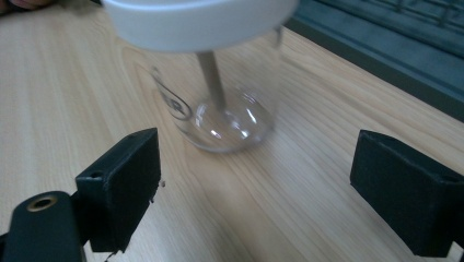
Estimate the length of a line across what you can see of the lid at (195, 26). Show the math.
True size: about 6.2 cm
Edge pixels: (115, 26), (275, 26)
Size in pixels = 275 - 115 = 160 px
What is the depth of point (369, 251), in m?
0.117
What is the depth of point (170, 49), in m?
0.086
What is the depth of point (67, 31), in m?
0.296
